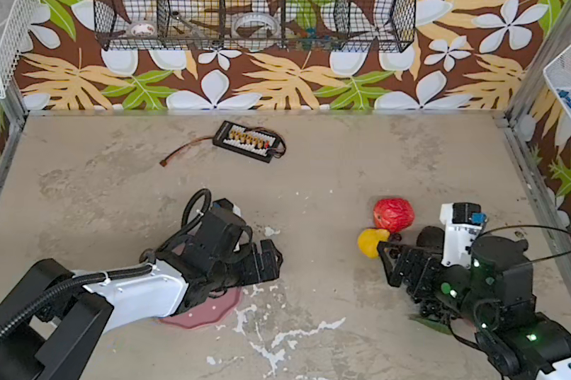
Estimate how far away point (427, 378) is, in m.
0.854
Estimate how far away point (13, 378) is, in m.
0.462
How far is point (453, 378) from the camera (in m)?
0.851
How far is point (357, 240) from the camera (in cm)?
97.6
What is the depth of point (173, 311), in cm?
66.9
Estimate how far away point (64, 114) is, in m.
1.263
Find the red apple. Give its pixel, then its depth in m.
(396, 214), 0.981 m
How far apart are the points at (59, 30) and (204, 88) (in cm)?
33.8
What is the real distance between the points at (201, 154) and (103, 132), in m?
0.241
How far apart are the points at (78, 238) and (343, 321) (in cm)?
52.5
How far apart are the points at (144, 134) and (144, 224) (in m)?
0.246
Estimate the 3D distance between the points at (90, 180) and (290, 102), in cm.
49.7
